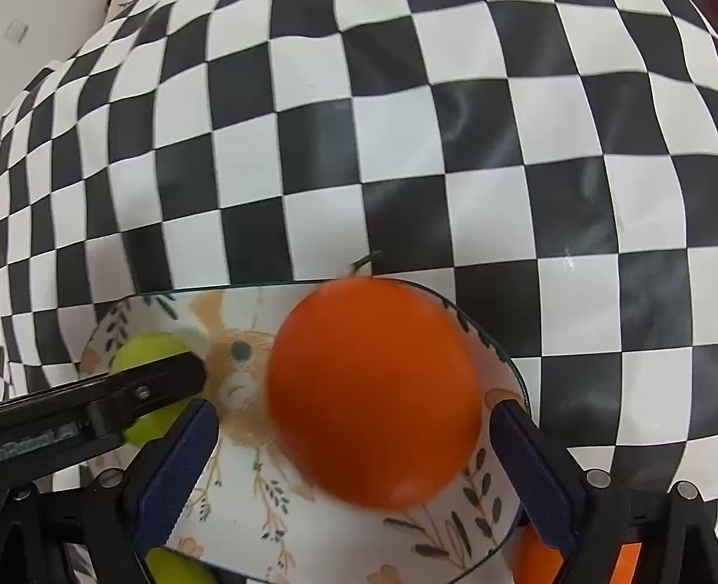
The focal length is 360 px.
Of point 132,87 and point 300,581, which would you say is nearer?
point 300,581

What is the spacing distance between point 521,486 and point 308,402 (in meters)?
0.07

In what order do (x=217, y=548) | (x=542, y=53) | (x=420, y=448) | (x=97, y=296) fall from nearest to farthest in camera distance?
(x=420, y=448) < (x=542, y=53) < (x=217, y=548) < (x=97, y=296)

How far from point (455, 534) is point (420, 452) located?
0.07 m

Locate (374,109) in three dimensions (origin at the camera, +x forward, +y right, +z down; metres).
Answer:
(0.150, 0.007, -0.084)

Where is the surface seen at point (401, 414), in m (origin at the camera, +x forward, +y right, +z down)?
(0.101, 0.013, 0.036)

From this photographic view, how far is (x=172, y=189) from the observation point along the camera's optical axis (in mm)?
175

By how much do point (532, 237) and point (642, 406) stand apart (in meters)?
0.09

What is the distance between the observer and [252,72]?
6.14 inches

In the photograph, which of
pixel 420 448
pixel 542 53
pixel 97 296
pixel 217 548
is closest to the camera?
pixel 420 448

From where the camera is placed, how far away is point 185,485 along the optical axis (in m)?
0.08

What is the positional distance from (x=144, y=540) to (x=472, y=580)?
0.500ft

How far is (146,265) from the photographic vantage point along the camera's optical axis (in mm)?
188

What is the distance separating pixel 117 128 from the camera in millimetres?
170

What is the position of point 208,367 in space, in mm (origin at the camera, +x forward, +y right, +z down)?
(181, -82, 41)

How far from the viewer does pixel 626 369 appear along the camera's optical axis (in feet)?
0.39

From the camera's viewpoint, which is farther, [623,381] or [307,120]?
[307,120]

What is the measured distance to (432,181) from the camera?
0.499 ft

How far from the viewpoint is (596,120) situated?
0.12 metres

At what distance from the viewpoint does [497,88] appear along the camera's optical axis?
0.14 metres

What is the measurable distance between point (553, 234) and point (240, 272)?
0.495ft

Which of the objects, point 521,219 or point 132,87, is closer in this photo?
point 521,219

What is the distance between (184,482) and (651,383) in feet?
0.58
